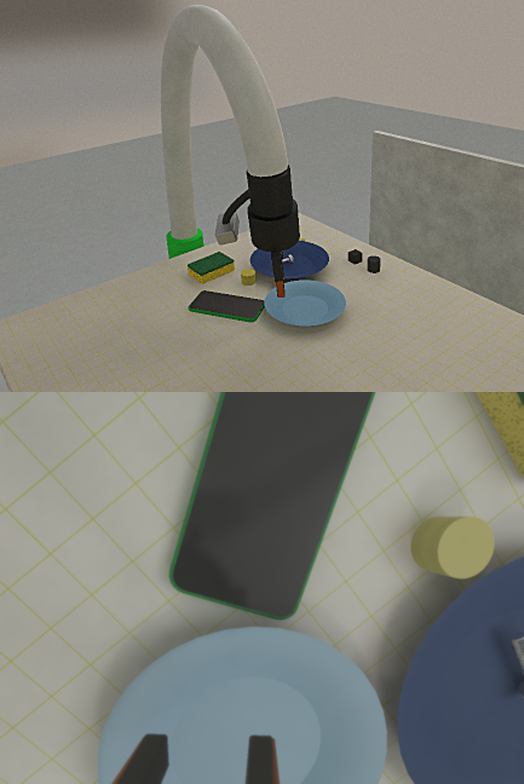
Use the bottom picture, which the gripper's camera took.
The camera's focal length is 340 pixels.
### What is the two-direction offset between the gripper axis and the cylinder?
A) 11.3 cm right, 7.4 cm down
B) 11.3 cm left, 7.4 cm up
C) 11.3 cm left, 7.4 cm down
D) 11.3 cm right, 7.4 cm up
D

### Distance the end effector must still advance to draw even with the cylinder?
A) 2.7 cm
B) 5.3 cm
B

